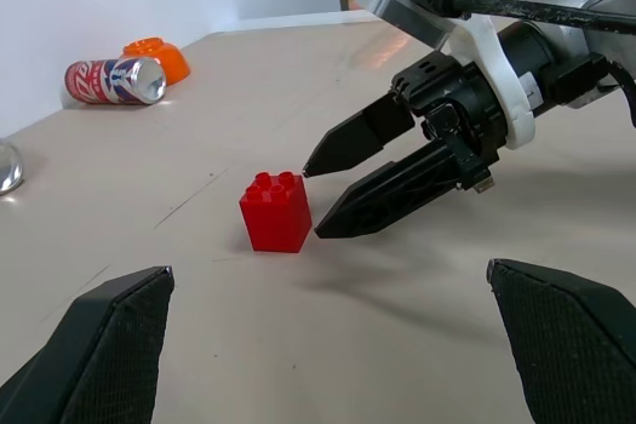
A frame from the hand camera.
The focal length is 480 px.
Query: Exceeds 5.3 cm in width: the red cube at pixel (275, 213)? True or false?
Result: false
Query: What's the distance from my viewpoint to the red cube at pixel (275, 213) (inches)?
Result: 10.8 in from the camera.
